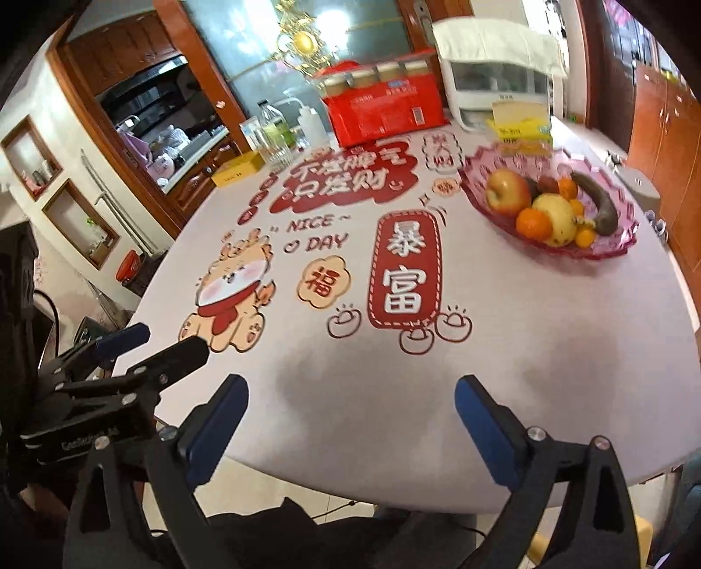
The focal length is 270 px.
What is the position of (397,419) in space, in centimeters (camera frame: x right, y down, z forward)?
(4.6, 11.8, 24.8)

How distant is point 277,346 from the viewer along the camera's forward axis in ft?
1.122

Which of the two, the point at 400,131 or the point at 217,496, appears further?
the point at 217,496

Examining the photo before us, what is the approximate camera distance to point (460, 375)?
0.823 feet

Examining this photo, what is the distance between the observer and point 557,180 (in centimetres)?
29.0

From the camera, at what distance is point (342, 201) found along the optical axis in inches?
18.83

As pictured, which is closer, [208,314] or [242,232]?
[208,314]

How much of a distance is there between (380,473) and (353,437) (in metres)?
0.048

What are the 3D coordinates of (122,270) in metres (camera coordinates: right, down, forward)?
(-1.310, -0.176, 1.114)

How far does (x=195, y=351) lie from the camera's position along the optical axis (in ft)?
0.429

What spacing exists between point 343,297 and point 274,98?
0.775 m

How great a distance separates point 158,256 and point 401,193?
1.639 meters

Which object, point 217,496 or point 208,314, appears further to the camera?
point 217,496

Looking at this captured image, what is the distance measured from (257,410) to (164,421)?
207mm

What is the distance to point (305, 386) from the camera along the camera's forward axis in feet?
0.982

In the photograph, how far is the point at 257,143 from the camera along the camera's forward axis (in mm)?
761

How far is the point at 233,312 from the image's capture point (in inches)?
16.01
